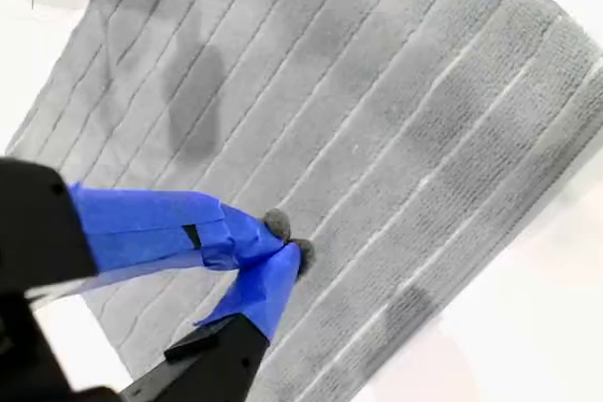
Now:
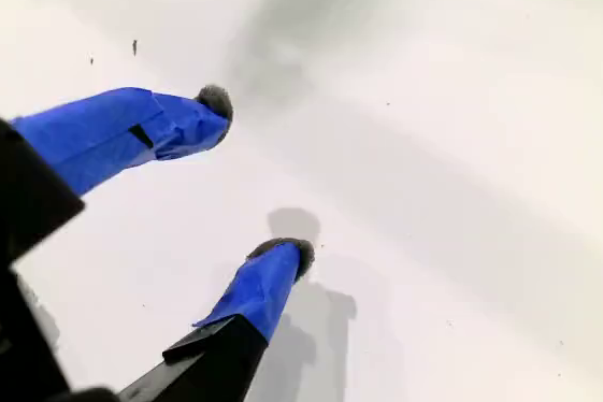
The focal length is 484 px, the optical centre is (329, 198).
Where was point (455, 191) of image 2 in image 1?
out of view
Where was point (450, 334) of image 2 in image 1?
out of view
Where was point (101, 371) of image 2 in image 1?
out of view
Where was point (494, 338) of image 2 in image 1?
out of view
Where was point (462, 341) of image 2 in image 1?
out of view
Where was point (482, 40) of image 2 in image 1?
out of view
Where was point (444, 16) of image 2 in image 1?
out of view
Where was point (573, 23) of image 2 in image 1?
out of view
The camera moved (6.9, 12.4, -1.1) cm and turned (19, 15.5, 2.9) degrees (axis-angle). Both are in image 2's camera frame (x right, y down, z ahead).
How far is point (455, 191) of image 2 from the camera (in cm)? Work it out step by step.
Match in image 1: out of view, so can't triangulate
Depth: about 16.4 cm
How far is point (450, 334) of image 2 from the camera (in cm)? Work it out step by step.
Match in image 1: out of view, so can't triangulate
Depth: about 15.3 cm
